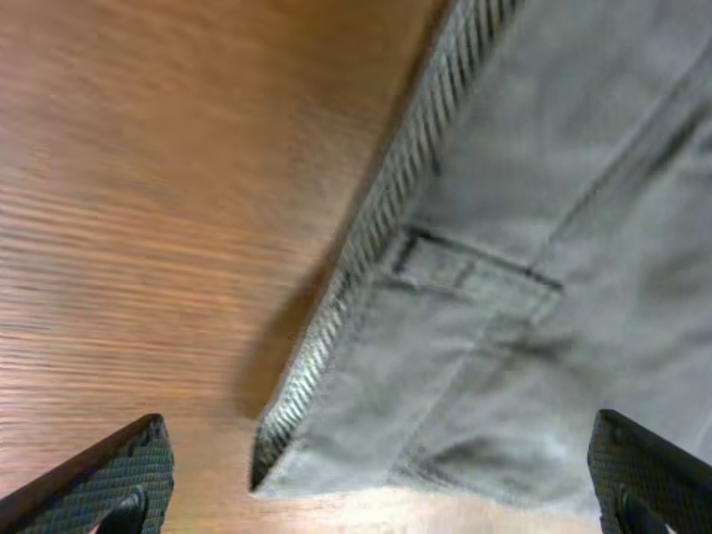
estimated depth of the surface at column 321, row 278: 0.113 meters.
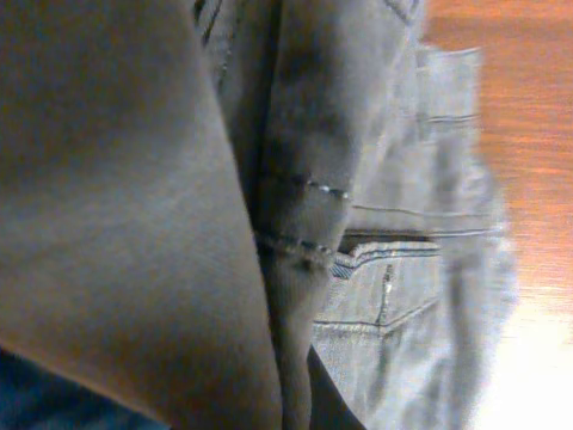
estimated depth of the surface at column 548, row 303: 0.267 meters.
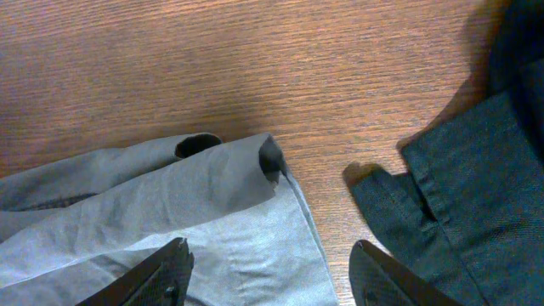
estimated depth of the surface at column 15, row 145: 0.198 meters.
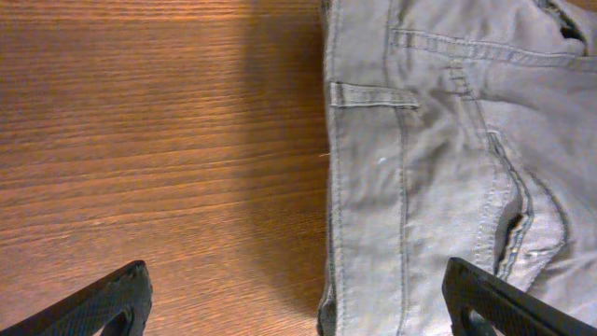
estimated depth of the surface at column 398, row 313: 0.177 meters.
